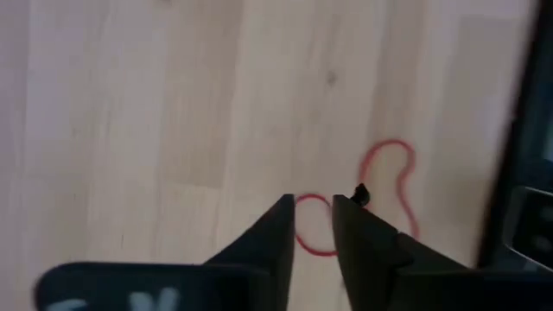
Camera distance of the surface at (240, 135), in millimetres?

approx. 192 mm

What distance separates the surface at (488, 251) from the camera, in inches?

approx. 7.7 in

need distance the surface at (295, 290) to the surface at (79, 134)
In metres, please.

approx. 0.189 m

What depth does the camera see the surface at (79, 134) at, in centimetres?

approx. 19.3 cm

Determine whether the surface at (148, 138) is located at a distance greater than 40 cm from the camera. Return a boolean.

false

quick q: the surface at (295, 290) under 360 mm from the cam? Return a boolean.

true

